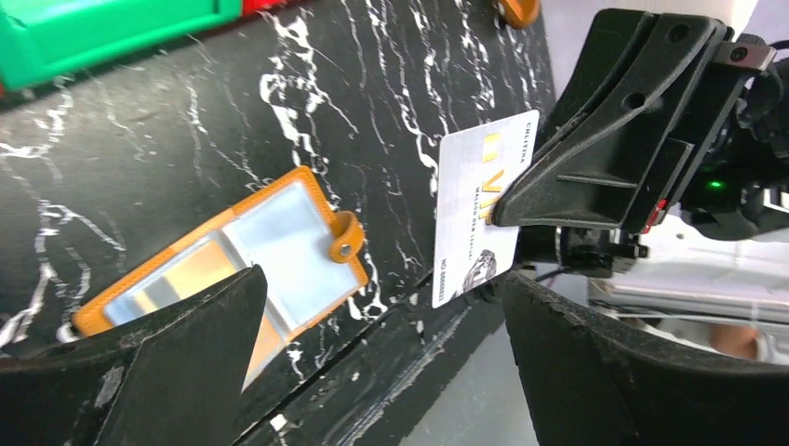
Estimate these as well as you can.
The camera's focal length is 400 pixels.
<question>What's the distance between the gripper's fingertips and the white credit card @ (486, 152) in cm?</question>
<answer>6.3cm.</answer>
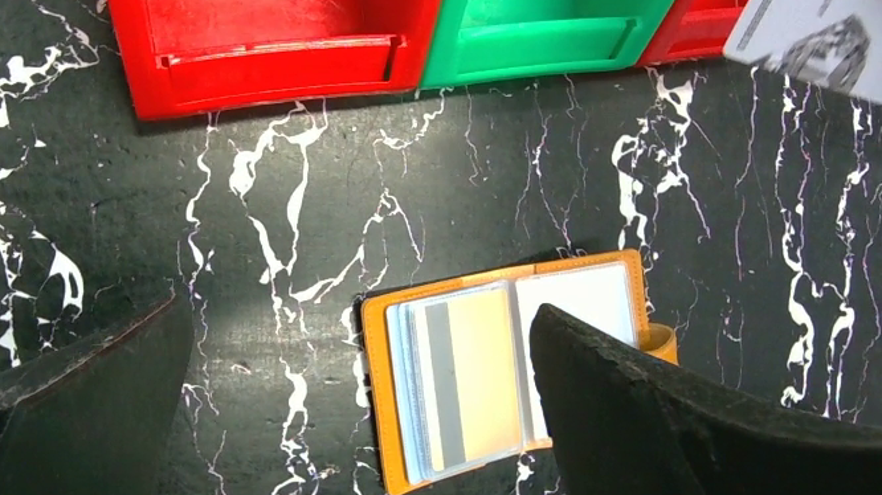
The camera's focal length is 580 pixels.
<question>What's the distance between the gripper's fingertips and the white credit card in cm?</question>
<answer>18.5cm.</answer>
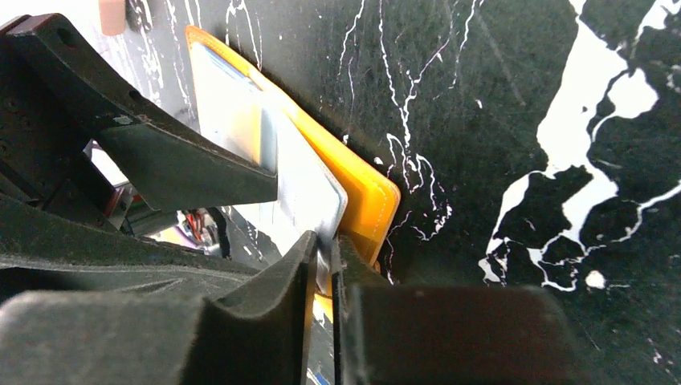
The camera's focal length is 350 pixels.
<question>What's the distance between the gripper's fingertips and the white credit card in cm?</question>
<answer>7.2cm.</answer>
